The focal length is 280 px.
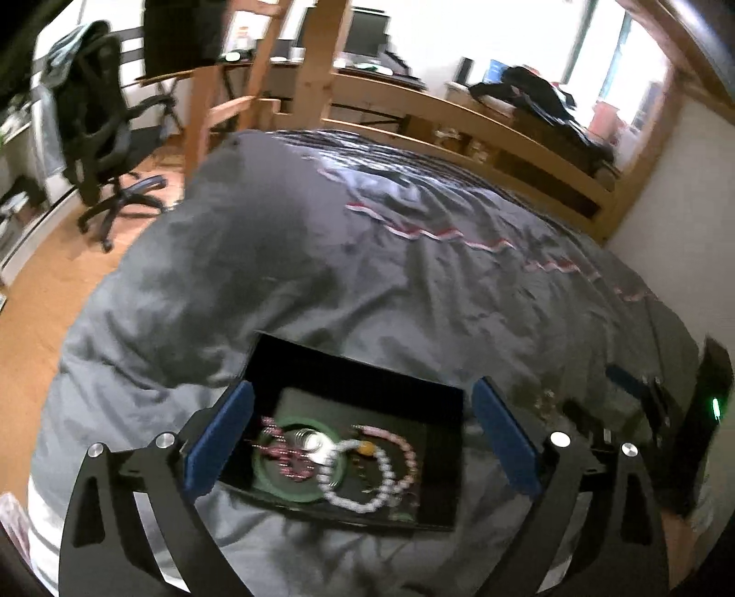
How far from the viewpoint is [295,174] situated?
26.6 centimetres

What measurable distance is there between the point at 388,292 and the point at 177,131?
245.0 centimetres

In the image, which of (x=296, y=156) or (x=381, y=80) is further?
(x=381, y=80)

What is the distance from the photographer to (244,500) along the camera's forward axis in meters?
0.16

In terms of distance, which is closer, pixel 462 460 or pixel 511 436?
pixel 511 436

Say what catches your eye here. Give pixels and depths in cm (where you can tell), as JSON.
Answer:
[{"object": "green bangle", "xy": [266, 481]}, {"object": "grey bedspread", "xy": [368, 257], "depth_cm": 35.3}, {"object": "pink bead bracelet", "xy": [404, 449]}, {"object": "black office chair", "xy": [105, 137]}, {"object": "black open jewelry box", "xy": [358, 381], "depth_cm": 22.5}, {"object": "white bead bracelet", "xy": [362, 495]}]

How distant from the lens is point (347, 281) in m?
0.30

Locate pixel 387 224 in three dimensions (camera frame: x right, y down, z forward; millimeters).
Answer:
(34, -123, 419)

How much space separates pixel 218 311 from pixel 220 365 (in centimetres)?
4.9

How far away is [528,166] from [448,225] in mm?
592

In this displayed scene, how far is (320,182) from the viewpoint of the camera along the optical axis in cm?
31.0

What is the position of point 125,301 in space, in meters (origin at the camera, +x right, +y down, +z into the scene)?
(-0.186, -0.003, 0.161)

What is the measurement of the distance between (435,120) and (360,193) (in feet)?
1.36

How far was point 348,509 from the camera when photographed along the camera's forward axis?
0.18 meters

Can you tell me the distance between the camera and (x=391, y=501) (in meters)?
0.19

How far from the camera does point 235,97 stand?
4.610ft

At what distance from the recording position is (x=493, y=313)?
34.6 centimetres

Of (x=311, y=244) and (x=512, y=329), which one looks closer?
(x=311, y=244)
